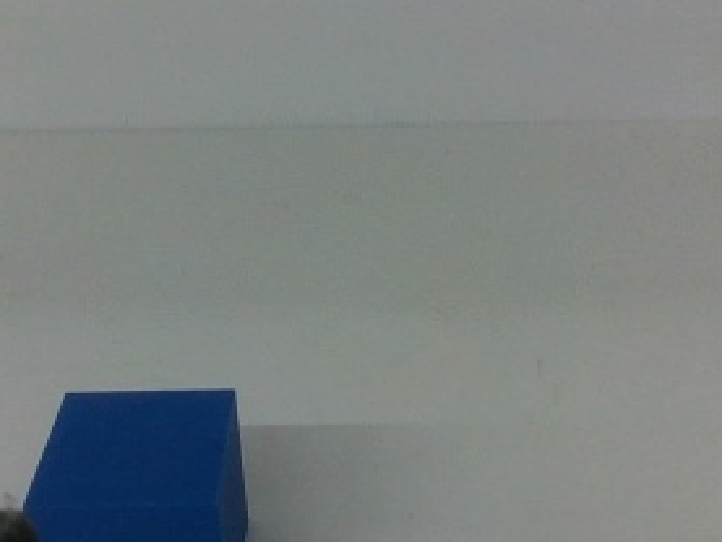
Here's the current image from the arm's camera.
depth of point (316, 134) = 62.2 centimetres.
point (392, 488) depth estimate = 36.9 centimetres.
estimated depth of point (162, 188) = 56.7 centimetres.
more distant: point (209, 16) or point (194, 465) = Point (209, 16).
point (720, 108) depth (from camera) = 62.6 centimetres.
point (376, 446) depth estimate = 38.8 centimetres.
